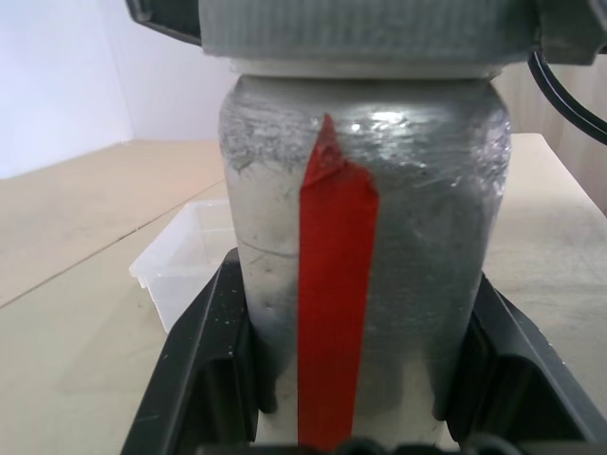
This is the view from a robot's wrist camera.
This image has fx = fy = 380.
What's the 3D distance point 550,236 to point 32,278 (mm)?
Around 400 mm
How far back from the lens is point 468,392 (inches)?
Around 2.5 in
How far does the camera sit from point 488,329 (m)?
Around 0.061 m
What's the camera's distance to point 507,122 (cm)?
Around 6.1 cm
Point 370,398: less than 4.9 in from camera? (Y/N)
Y
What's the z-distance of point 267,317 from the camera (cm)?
Around 6.1 cm
